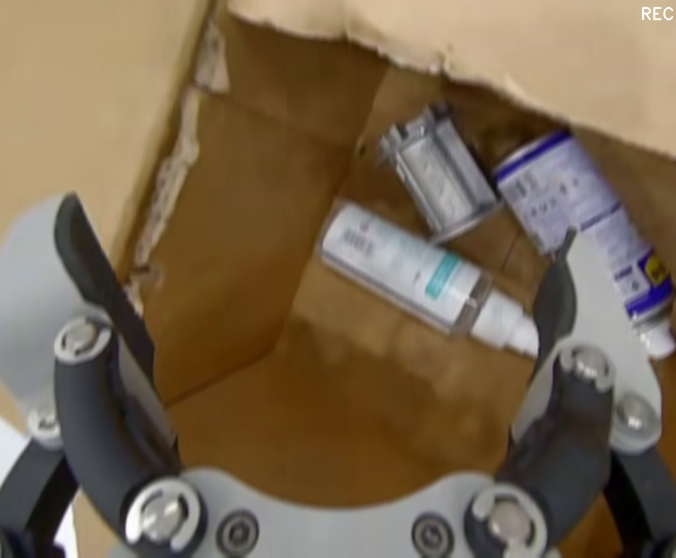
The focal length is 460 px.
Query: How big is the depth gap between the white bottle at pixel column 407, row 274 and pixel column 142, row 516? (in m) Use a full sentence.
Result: Along the optical axis, the white bottle at pixel column 407, row 274 is offset behind pixel column 142, row 516 by 0.176 meters.
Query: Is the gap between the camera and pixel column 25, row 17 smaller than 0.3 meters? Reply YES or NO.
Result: YES
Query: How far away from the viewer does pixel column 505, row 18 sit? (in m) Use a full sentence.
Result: The distance from the camera to pixel column 505, row 18 is 0.110 meters.
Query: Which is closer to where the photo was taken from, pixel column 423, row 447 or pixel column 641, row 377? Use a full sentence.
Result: Out of pixel column 423, row 447 and pixel column 641, row 377, closest to the camera is pixel column 641, row 377.
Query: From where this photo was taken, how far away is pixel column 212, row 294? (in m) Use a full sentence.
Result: As far as I can tell, pixel column 212, row 294 is 0.217 meters from the camera.
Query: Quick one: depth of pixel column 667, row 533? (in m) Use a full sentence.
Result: The z-distance from the camera to pixel column 667, row 533 is 0.084 meters.
